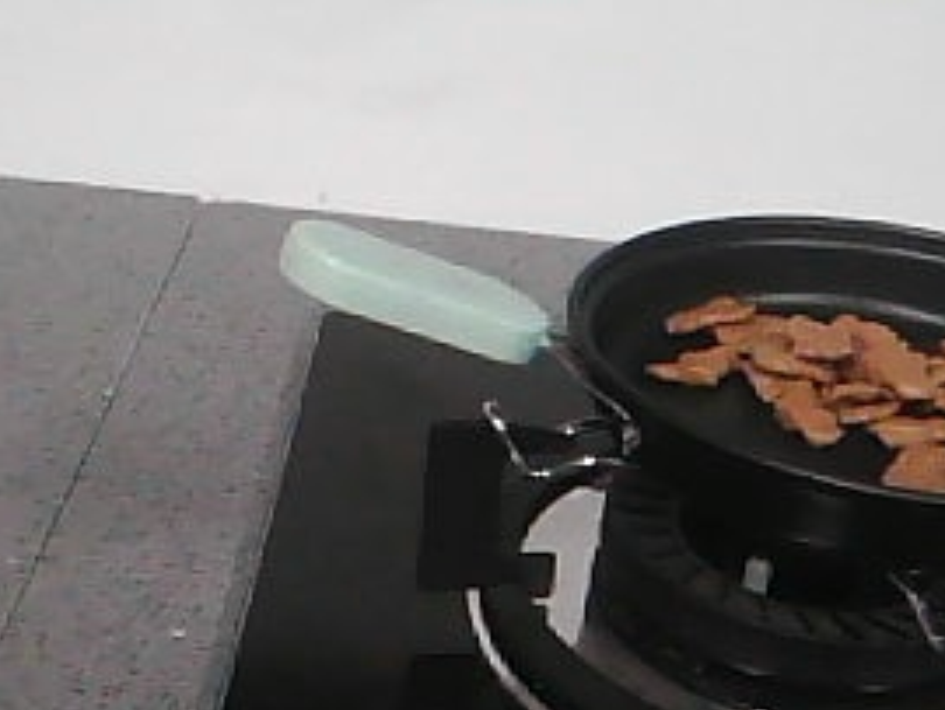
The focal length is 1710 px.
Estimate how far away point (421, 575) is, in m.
0.443
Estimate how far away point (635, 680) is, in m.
0.425
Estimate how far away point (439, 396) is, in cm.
57.4
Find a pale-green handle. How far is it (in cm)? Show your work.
Location: (383, 281)
Opposite edges: (285, 249), (548, 336)
Span in the image = sqrt((548 - 285)**2 + (336 - 249)**2) = 277 px
Physical span ~ 6.3 cm
Distance from the camera = focal length * physical span / span in the image = 1710 * 6.3 / 277 = 38.9 cm
